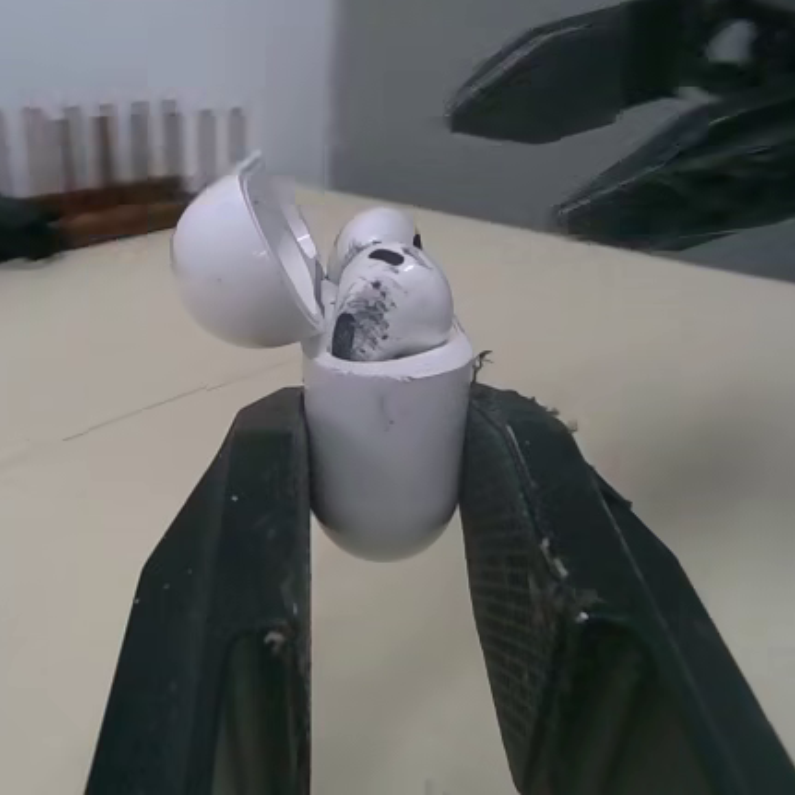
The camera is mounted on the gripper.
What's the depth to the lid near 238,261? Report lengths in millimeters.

78 millimeters.

